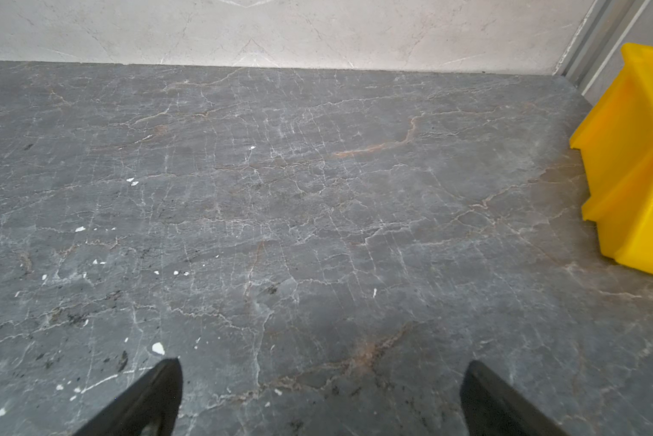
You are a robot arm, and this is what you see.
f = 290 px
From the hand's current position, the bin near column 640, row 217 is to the right.
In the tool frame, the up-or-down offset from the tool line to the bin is 8 mm up.
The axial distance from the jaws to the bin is 82 mm.
